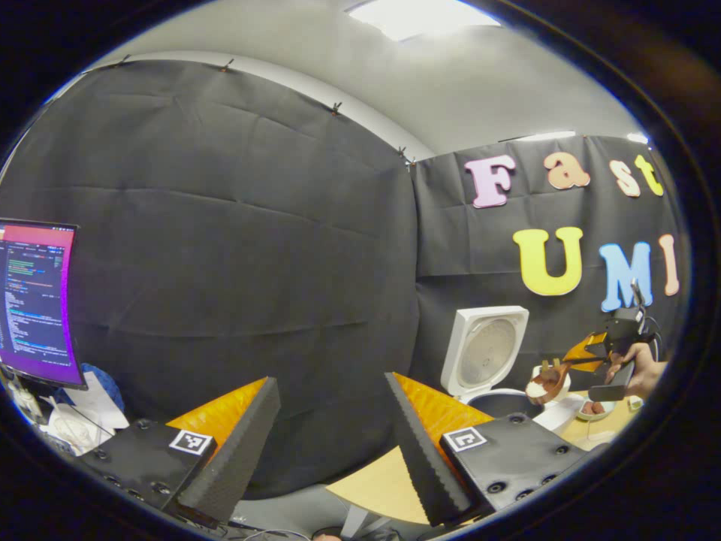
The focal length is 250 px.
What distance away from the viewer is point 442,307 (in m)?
1.18

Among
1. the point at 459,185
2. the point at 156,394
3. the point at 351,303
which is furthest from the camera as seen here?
the point at 459,185

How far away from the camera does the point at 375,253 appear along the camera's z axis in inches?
44.23

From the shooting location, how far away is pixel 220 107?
559mm

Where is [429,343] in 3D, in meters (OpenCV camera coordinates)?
(0.372, 0.424, 1.172)

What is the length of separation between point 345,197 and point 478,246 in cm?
71.2

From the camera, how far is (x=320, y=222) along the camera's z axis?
0.89m

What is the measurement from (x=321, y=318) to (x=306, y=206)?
472mm

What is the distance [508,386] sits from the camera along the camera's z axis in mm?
842

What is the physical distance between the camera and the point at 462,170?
4.098 feet

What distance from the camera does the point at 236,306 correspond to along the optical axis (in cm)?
61.1

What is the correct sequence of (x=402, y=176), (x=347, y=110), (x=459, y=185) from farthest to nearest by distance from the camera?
1. (x=347, y=110)
2. (x=402, y=176)
3. (x=459, y=185)

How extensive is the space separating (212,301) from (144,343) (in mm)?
243

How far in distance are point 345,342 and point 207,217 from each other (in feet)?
2.38

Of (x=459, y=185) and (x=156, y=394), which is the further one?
(x=459, y=185)

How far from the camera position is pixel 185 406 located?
0.44 metres

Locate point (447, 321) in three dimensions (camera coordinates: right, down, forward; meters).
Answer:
(0.447, 0.288, 1.146)

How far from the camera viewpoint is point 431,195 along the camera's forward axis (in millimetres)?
1387

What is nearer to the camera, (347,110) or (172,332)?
(172,332)

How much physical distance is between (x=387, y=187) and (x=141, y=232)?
3.901 feet

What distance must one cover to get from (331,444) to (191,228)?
1.10 m

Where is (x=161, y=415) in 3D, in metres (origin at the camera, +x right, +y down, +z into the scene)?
(-0.538, 0.476, 0.374)
